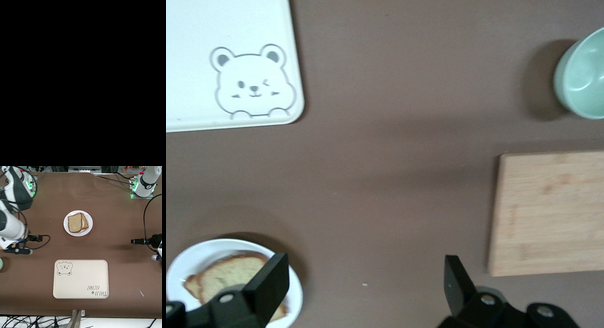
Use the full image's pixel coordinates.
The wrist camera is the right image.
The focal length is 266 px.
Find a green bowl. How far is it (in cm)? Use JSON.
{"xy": [581, 77], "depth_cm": 39.5}
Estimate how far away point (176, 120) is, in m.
0.399
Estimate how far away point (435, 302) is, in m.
0.530
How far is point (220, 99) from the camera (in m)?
0.392
